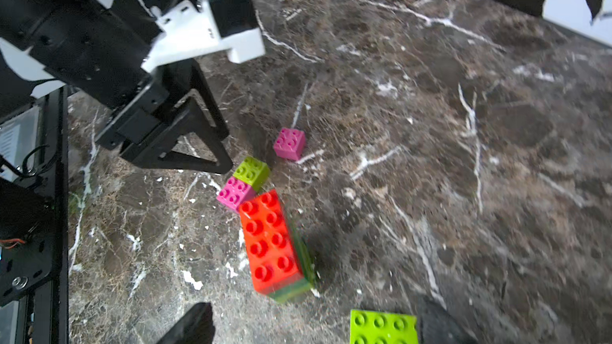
<question>For a straight-on approach to the lime-green studded plastic brick at pixel (383, 334), what lateral and vertical repositioning does the gripper need first?</question>
<answer>Shift it 2.3 inches to the right and 5.3 inches down.</answer>
<question>Euclidean distance, fingertips → the small pink plastic brick at pixel (291, 142)?</question>
<answer>9.9 inches away.</answer>
<question>Identify whether the red toy brick at pixel (275, 266) is left or right of the gripper in the image.</question>
<answer>Left, that's it.</answer>
<question>how far away is the lime-green studded plastic brick at pixel (383, 334) from the camera in this shot</question>
<answer>I'd estimate 8.8 inches.</answer>
<question>how far ahead of the gripper tips is the red toy brick at pixel (275, 266) along its axis</question>
<answer>Close to 2.8 inches.</answer>
